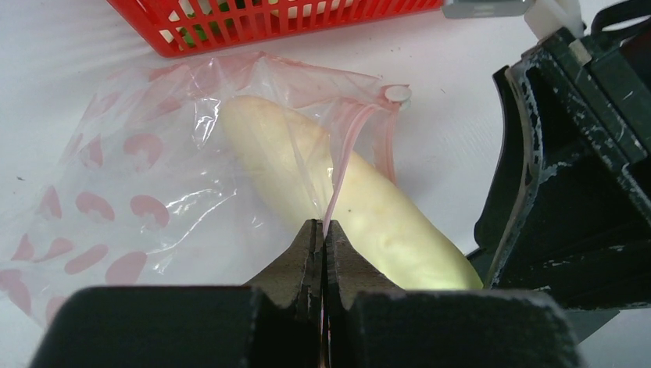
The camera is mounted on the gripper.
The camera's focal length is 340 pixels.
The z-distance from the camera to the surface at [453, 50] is 15.8 in.
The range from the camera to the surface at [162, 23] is 11.1 in.
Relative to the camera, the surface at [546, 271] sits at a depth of 5.7 in.
